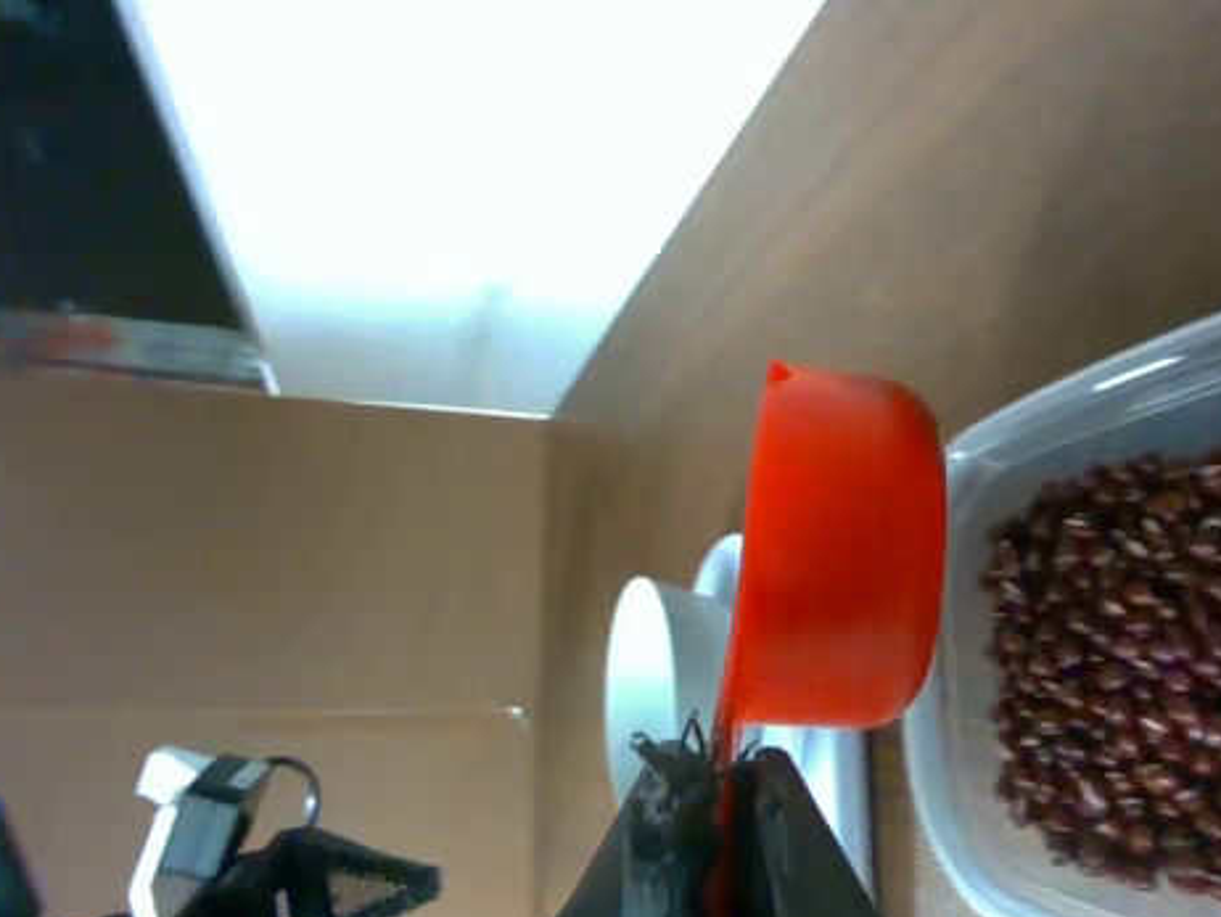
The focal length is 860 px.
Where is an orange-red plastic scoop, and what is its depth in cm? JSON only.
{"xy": [841, 569], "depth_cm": 12.3}
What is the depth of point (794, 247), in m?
0.50
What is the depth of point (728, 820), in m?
0.08
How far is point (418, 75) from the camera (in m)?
0.55
